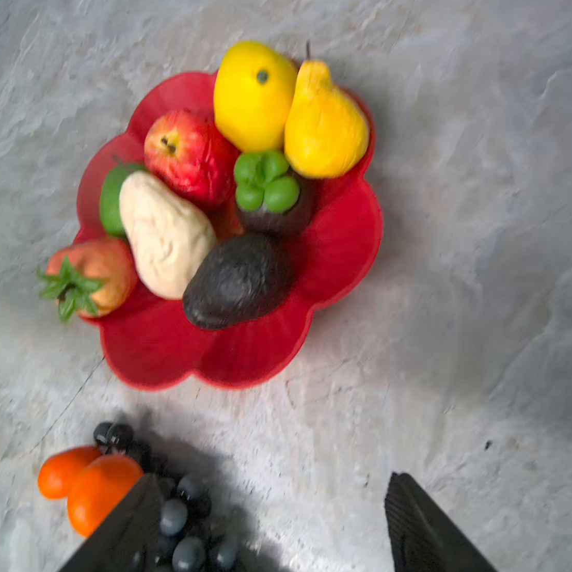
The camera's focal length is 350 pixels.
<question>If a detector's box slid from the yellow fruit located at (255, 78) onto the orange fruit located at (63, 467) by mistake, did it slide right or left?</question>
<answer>left</answer>
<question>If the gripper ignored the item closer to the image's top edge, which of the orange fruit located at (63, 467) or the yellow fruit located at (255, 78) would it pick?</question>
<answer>the orange fruit</answer>
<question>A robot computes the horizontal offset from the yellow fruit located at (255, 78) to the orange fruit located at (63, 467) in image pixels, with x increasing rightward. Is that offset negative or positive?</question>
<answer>negative</answer>
